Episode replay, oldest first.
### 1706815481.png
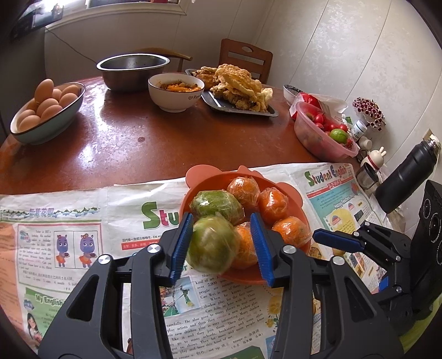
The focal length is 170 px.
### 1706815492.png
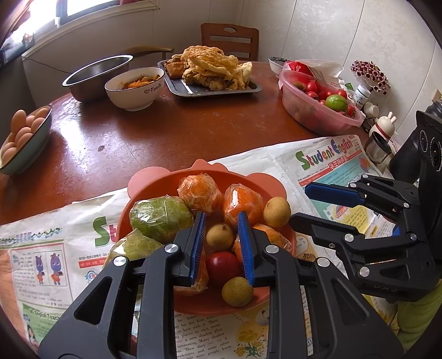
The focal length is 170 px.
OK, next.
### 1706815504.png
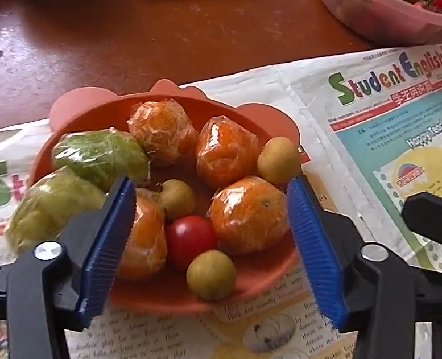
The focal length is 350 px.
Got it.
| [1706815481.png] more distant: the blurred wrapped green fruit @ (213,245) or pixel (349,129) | pixel (349,129) |
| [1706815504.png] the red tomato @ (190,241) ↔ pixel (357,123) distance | 18 cm |
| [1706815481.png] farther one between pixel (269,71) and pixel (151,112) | pixel (269,71) |
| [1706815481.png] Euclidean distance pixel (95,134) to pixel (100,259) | 25 cm |
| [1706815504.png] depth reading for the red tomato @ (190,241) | 18 cm |
